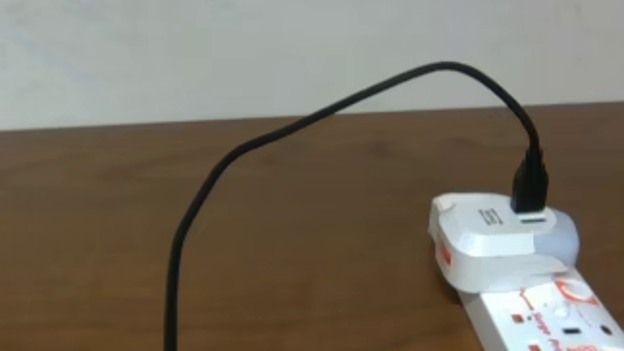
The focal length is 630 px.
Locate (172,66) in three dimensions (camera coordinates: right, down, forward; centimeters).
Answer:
(-13.7, -10.5, 60.3)

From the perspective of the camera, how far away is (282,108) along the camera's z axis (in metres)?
0.635

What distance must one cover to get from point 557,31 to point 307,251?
1.177 ft

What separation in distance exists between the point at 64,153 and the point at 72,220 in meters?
0.128

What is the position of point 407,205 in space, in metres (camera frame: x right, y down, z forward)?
(0.069, 0.023, 0.477)

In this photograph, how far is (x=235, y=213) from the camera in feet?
1.536

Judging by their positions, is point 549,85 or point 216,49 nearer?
point 216,49

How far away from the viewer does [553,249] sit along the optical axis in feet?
1.113

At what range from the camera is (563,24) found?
623mm

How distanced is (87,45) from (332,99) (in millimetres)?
243

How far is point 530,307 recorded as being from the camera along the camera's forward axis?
335mm

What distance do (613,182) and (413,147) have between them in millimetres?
156

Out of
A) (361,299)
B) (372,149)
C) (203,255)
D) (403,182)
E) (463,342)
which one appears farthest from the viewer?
(372,149)

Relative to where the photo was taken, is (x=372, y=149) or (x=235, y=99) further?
(x=235, y=99)

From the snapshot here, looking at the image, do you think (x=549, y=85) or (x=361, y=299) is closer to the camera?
(x=361, y=299)

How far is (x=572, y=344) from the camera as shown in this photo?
31.0 cm

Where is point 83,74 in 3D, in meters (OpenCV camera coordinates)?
(-0.223, -0.099, 0.595)

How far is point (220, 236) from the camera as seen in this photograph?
441mm

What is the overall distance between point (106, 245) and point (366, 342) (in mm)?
201

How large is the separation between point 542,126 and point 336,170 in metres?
0.206

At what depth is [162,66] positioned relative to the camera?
1.976ft

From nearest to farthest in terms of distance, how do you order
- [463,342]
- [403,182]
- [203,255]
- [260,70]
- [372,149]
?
[463,342]
[203,255]
[403,182]
[372,149]
[260,70]

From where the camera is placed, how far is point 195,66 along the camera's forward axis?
1.989 feet
